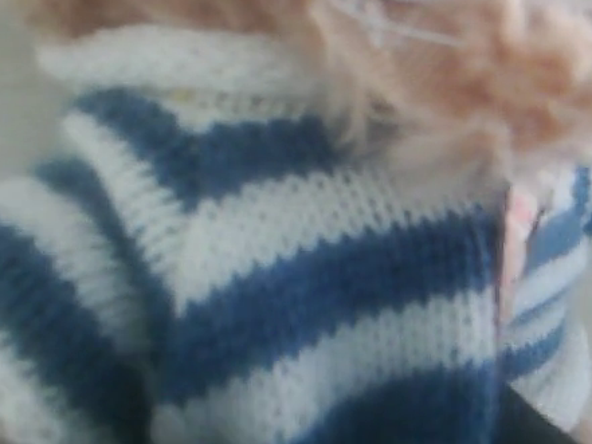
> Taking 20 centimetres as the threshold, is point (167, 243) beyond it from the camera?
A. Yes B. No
B
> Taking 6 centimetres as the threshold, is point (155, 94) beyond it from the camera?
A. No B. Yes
B
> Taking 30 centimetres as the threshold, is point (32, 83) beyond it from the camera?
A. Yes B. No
B
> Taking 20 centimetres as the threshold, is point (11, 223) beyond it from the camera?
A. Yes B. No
B
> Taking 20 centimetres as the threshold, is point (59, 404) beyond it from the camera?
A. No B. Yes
A
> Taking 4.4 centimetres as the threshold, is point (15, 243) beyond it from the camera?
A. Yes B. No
A
